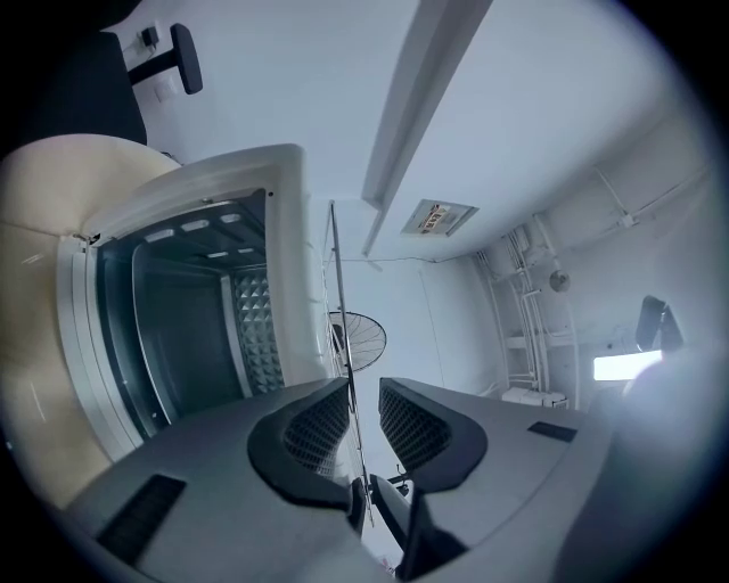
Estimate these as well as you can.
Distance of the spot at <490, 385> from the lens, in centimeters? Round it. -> roughly 172 cm
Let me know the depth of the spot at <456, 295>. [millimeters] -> roughly 1985 mm
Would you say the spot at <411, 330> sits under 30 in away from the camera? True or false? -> false
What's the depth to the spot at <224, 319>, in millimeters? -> roughly 277 mm
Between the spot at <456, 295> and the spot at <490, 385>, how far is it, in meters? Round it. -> roughly 1.25 m
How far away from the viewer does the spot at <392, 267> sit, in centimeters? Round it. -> roughly 189 cm
